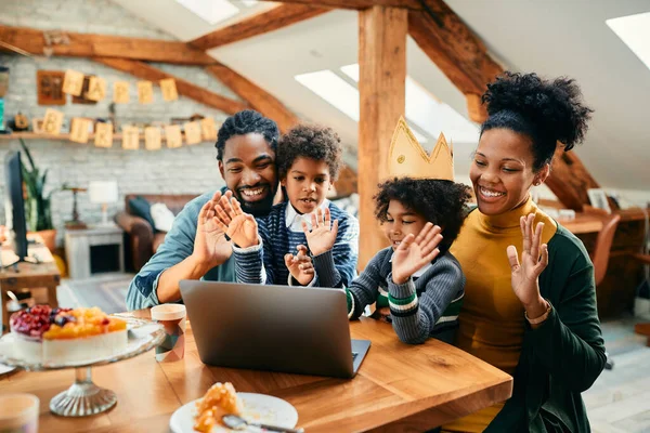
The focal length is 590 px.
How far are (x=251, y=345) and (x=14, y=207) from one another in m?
2.04

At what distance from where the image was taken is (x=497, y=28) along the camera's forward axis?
354 centimetres

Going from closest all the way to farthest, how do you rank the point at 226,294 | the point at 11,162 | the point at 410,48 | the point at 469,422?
the point at 226,294, the point at 469,422, the point at 11,162, the point at 410,48

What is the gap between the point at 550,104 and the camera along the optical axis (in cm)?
149

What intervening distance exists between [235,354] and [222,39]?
4910 mm

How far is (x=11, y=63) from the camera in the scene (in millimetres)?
5922

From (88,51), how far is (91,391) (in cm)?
570

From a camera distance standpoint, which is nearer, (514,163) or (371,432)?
(371,432)

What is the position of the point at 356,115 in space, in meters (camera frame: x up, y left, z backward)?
(1.02, -0.32, -5.97)

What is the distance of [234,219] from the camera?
4.94ft

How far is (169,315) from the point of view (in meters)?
1.24

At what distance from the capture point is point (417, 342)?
138 centimetres

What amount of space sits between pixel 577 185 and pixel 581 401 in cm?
320

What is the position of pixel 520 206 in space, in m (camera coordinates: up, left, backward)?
(0.03, -0.52, -1.58)

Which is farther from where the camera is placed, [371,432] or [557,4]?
[557,4]

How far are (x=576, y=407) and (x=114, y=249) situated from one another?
17.6 ft

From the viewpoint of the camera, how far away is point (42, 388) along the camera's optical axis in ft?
3.72

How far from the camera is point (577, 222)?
13.0 feet

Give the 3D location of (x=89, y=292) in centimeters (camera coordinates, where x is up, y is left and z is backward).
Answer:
(-67, 206, -519)

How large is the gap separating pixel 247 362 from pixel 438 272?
55 centimetres

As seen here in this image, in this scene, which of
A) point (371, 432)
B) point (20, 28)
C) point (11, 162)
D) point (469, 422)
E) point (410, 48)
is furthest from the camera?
point (20, 28)

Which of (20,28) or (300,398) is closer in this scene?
(300,398)

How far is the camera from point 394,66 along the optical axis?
356 cm
